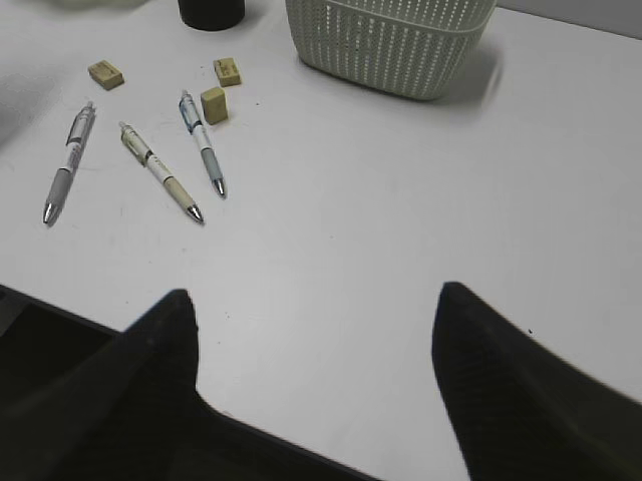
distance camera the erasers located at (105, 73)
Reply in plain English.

Close to 50.9 centimeters.

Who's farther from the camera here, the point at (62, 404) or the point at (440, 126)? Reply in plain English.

I'd go with the point at (440, 126).

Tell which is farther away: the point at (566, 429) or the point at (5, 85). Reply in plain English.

The point at (5, 85) is deeper.

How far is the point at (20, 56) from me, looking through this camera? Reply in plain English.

The point at (20, 56) sits about 53.9 centimeters away.

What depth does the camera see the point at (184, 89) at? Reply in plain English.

That's 50.8 centimeters.

